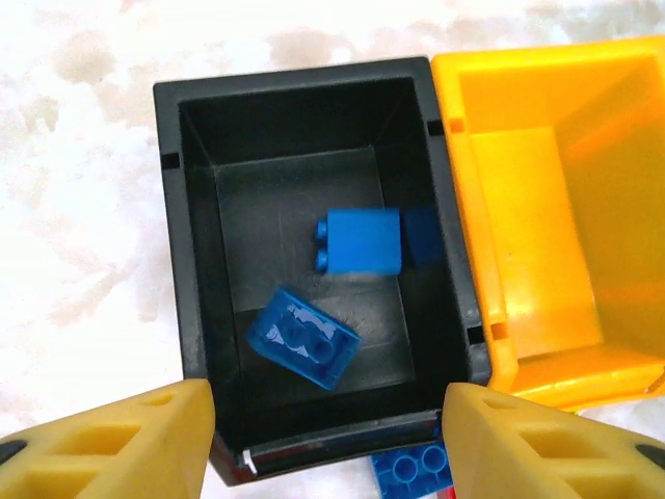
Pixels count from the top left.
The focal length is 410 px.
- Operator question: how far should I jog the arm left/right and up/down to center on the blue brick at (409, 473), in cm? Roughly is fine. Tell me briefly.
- Just 4 cm to the right and 12 cm down.
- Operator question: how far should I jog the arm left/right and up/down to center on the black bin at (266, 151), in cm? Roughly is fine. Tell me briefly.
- Just 4 cm to the left and 2 cm up.
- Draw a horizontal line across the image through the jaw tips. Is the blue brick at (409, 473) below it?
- Yes.
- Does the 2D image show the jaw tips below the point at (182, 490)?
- No.
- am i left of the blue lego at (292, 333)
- No.
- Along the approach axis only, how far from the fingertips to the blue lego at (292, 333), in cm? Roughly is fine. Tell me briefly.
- 10 cm along the approach axis.
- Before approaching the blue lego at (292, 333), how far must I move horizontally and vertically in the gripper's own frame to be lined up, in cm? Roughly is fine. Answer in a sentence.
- The sideways and vertical offset from the gripper's axis to the blue lego at (292, 333) is 2 cm to the left and 6 cm down.
